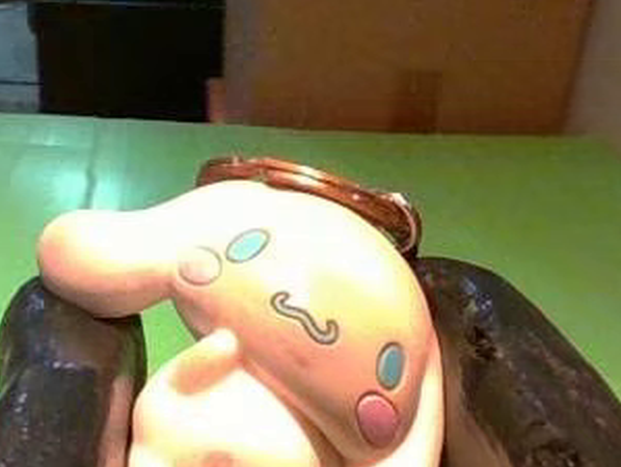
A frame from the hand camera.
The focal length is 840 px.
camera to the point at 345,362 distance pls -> 3.1 in.
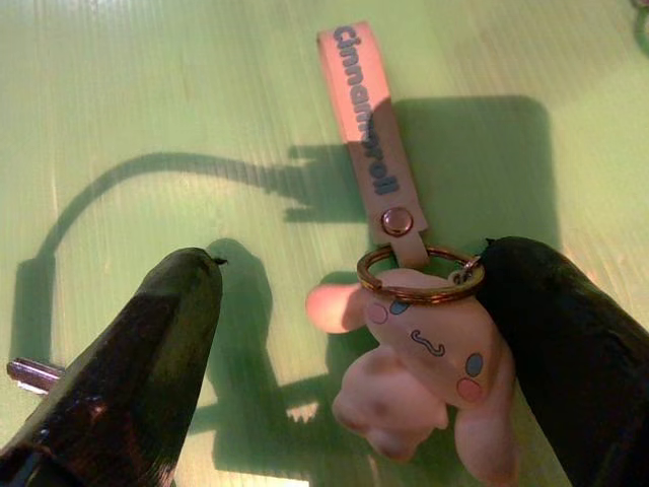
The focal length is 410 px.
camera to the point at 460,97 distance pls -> 4.8 in.
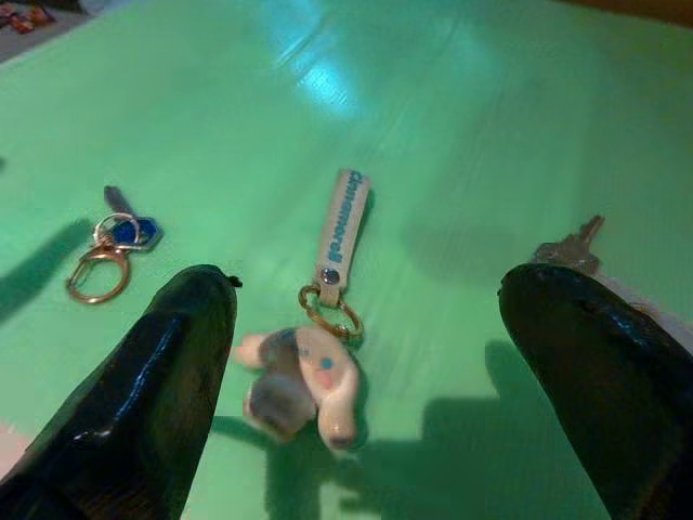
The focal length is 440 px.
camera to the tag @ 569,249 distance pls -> 7.7 in.
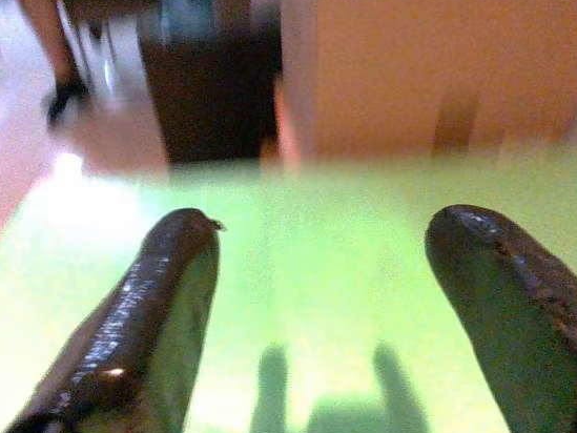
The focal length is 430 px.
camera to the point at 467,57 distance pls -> 15.9 in.
